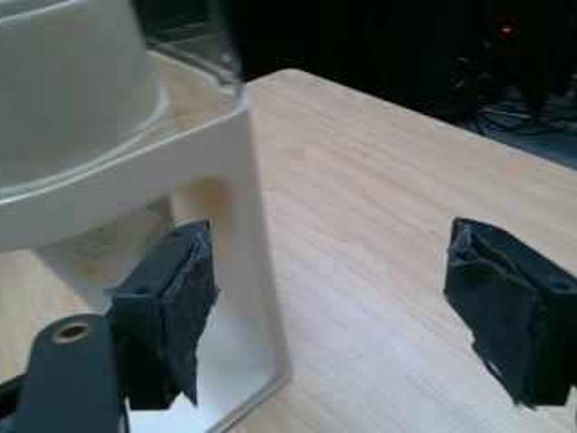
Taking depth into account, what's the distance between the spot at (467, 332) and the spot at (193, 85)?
24.2 centimeters

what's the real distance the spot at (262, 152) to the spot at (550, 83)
150.7 centimeters

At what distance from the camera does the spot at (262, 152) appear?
48.2 centimeters

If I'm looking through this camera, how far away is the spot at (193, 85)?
15.2 centimeters

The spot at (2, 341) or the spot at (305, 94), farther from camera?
The spot at (305, 94)

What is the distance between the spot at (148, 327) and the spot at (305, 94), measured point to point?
57.4 centimeters

